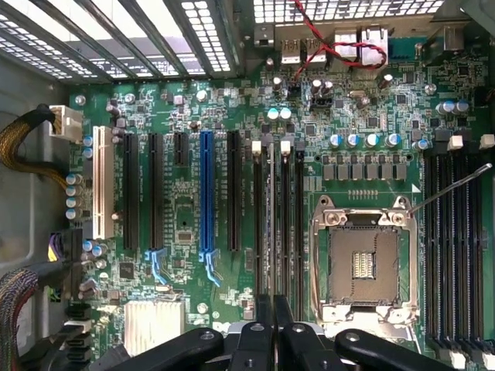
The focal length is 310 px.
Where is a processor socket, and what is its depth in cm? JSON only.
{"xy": [363, 263], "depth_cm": 22.5}
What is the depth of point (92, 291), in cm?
24.2
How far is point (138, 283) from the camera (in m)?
0.241
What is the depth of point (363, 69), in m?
0.211
